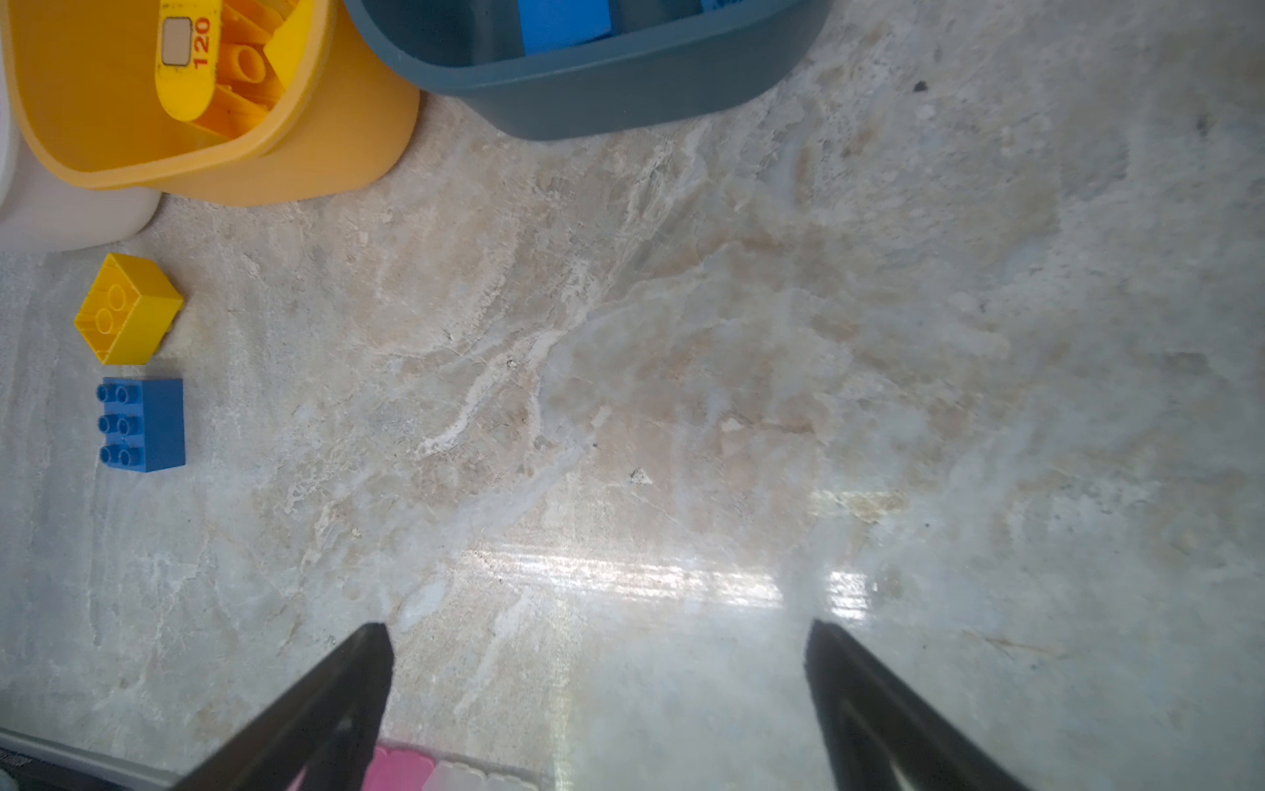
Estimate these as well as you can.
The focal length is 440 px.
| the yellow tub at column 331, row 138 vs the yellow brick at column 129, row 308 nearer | the yellow tub |
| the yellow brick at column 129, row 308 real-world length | 5.8 centimeters |
